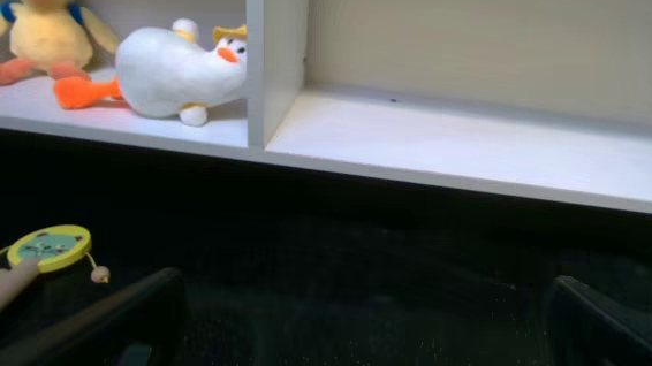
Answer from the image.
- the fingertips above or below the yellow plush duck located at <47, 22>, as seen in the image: below
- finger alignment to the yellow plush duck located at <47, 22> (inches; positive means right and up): (-13, 1)
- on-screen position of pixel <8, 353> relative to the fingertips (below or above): below
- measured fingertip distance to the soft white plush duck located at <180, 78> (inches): 11
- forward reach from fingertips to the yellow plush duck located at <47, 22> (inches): 12
